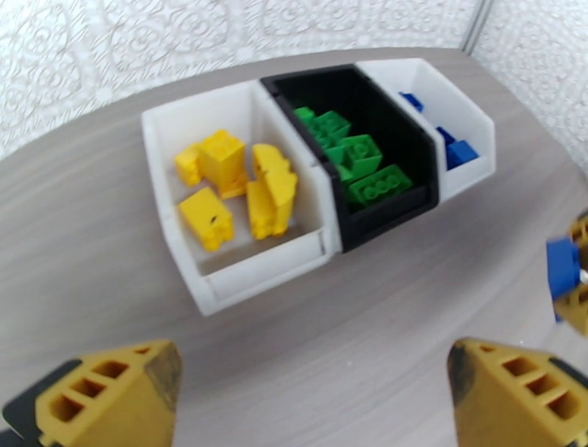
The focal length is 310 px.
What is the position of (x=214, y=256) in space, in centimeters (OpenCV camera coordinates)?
(-8.1, 3.8, 26.1)

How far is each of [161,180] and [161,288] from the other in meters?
0.097

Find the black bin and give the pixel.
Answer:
(389,220)

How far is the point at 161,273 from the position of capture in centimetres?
24.8

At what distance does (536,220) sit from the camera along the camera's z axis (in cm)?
33.9

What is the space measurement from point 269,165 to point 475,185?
273 mm

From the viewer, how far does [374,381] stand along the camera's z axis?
219 millimetres

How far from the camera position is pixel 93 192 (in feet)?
0.925

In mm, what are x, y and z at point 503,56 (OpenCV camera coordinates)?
(506, -406, 582)

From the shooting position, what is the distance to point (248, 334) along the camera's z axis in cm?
23.1

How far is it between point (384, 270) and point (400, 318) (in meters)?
0.048

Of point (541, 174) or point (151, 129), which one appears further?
point (541, 174)

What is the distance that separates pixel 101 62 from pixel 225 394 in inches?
17.77

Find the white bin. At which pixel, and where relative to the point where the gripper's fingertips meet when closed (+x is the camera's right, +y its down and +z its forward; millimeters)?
(467,176), offset (175, -89, 214)

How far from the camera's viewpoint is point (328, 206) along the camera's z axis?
231 mm

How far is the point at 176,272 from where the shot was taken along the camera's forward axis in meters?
0.250

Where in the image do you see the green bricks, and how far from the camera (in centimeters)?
(368,158), 30.9 centimeters

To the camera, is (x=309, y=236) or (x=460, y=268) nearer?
(x=309, y=236)

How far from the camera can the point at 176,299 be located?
237 mm
